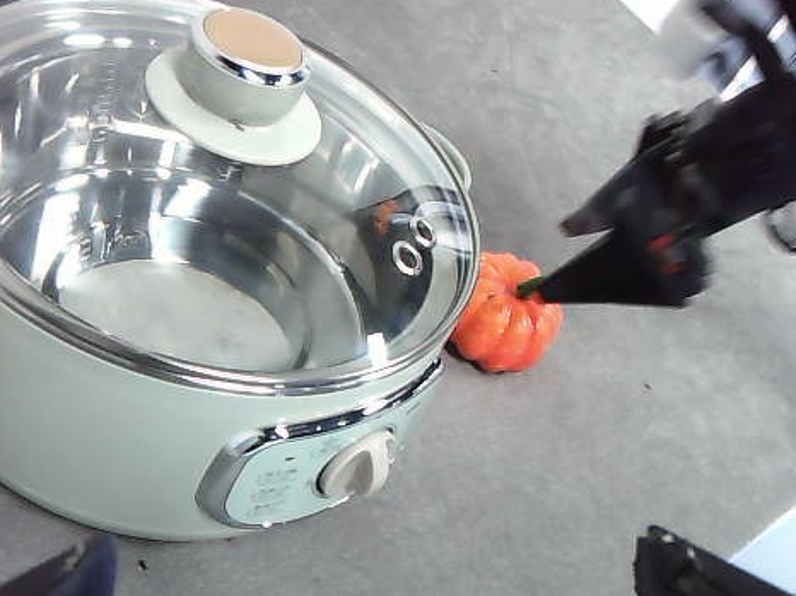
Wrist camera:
find the forward offset of the pot at pixel (147, 279) from the fingertips along the gripper's pointing direction
Answer in a sentence.
Moving straight along its axis, the tool tip reaches the level of the pot at pixel (147, 279) after 32.9 cm.
How should I move, left or right, to get my gripper in line with the pot at pixel (147, 279)? Answer in a sentence.
To grasp the pot at pixel (147, 279), the jaws have to slide left.
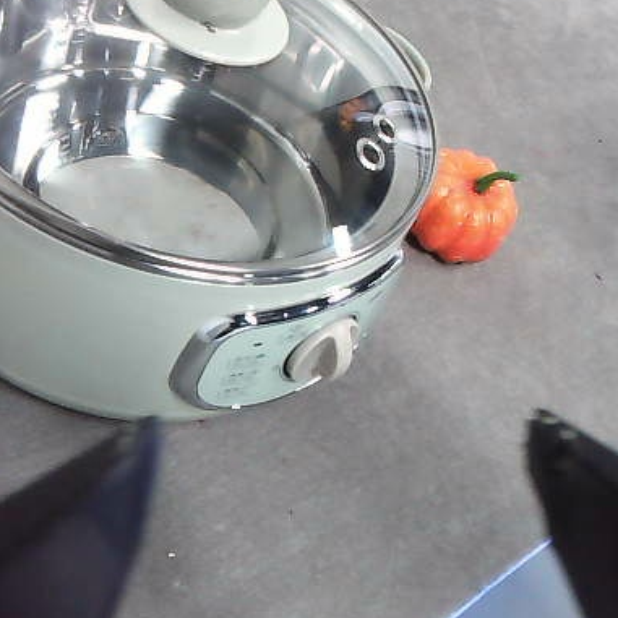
find the forward offset of the pot at pixel (59, 302) from the fingertips along the gripper's pointing direction
Answer in a sentence.
Moving straight along its axis, the tool tip reaches the level of the pot at pixel (59, 302) after 14.9 cm.
How should I move, left or right, to get my gripper in line with the pot at pixel (59, 302)? Answer in a sentence.
To grasp the pot at pixel (59, 302), the jaws have to slide left.
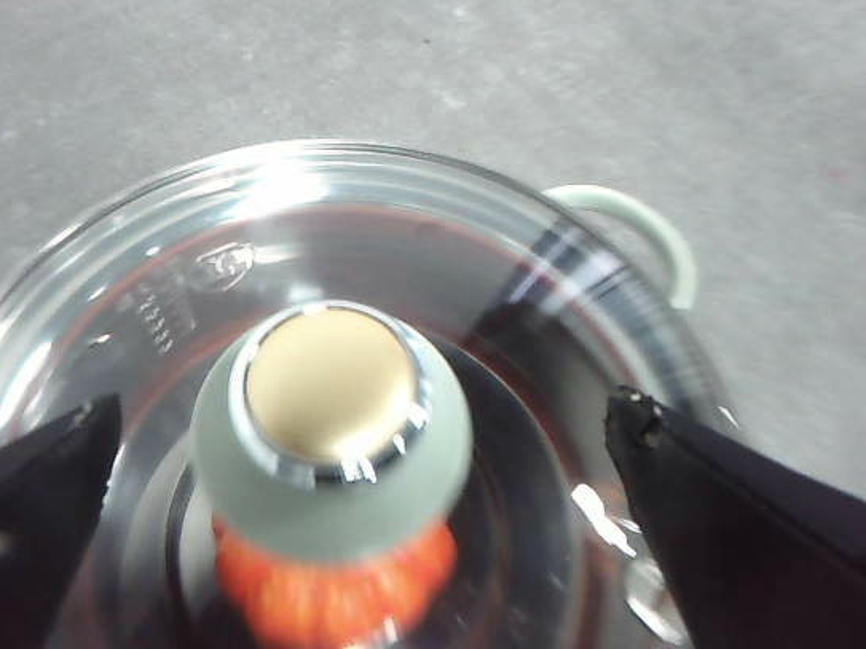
find the forward offset of the lid at pixel (326, 251) from the fingertips along the gripper's pointing direction
Answer in a sentence.
Moving straight along its axis, the tool tip reaches the level of the lid at pixel (326, 251) after 15.1 cm.
How should I move, left or right, to get my gripper in line with the lid at pixel (326, 251)? Answer in a sentence.
To grasp the lid at pixel (326, 251), the jaws have to slide left.
